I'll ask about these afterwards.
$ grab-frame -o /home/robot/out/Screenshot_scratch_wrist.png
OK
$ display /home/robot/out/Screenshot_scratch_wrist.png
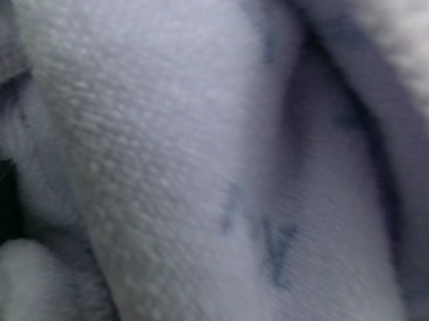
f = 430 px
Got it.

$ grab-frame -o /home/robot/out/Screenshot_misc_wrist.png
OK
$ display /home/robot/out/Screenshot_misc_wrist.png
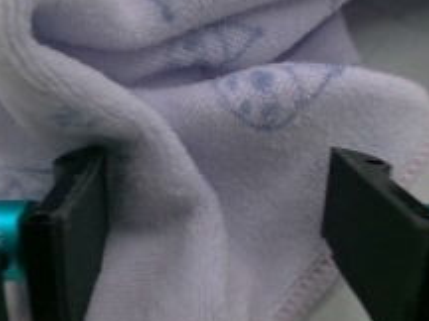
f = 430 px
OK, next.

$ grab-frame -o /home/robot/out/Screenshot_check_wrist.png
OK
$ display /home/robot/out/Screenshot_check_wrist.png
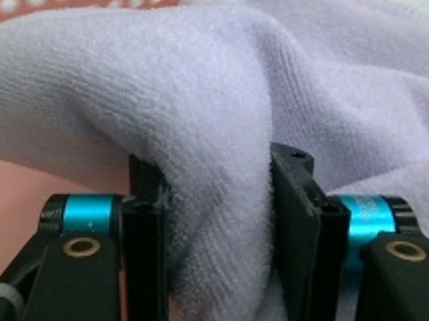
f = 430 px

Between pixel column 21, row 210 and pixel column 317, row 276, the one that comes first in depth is pixel column 317, row 276.
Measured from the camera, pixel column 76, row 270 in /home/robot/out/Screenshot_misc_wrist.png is 0.072 meters away.
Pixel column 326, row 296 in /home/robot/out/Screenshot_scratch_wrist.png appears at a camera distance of 0.069 meters.
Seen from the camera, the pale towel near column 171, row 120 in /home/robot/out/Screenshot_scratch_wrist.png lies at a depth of 0.060 meters.
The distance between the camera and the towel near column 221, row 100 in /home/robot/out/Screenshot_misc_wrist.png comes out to 0.098 meters.
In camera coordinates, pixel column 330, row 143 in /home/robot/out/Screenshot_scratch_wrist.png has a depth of 0.074 meters.
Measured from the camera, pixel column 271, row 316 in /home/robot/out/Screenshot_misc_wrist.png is 0.089 meters away.
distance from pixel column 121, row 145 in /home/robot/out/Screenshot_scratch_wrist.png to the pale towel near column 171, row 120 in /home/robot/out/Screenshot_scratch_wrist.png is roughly 0.008 meters
